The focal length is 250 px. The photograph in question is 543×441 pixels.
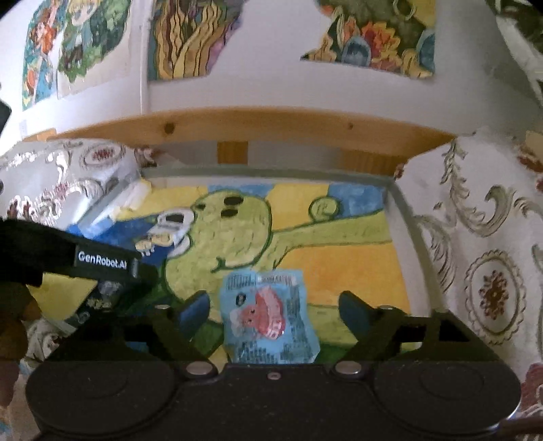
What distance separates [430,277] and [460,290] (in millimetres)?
45

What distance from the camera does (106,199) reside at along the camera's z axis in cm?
27.5

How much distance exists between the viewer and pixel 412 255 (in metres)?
0.198

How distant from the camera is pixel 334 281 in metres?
0.205

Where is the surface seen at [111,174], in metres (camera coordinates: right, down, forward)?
(-0.231, -0.084, 0.299)

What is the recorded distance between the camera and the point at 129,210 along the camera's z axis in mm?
294

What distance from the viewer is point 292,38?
328 mm

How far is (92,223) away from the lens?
0.247m

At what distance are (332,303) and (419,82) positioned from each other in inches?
15.91

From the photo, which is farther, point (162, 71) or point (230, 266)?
point (162, 71)

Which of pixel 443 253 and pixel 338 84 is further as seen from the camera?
pixel 338 84

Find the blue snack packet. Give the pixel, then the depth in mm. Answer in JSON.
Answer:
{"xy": [268, 315], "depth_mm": 164}

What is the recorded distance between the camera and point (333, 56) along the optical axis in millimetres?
335

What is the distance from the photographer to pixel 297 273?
19.9cm

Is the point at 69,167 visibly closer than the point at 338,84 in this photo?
Yes

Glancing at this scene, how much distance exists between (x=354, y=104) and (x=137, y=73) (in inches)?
16.28

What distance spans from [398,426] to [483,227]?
0.230 meters

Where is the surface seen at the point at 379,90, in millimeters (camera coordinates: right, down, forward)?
(178, -242, 351)
